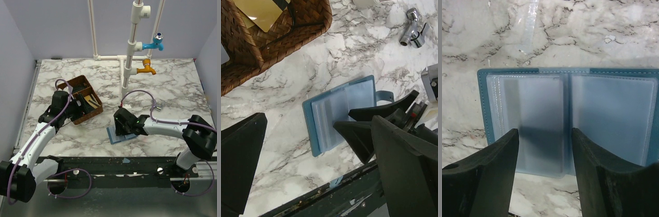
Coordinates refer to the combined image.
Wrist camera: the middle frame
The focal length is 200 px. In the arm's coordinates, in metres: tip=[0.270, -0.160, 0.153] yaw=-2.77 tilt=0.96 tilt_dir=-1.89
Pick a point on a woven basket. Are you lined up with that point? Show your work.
Woven basket: pixel (288, 40)
Spot straight below the gripper: (244, 94)
Offset right in the image: about 0.036 m
Offset up in the image: about 0.063 m
Image right, in the arm's axes = (cos(yaw), sin(yaw)) = (cos(-2.77), sin(-2.77)) = (-0.932, -0.363)
Image up, in the arm's axes = (-sin(yaw), cos(yaw)) = (0.363, -0.932)
Move = offset right * image right + offset up * image up = 0.036 * (-0.932, -0.363) + 0.063 * (0.363, -0.932) = (-0.011, -0.072) m
Target = tip + move = (0.270, -0.160) + (-0.011, -0.072) = (0.259, -0.232) m
Distance to move = sqrt((-0.011)^2 + (-0.072)^2) = 0.073 m
Lined up (within 0.02 m)? 0.073 >= 0.02, so no
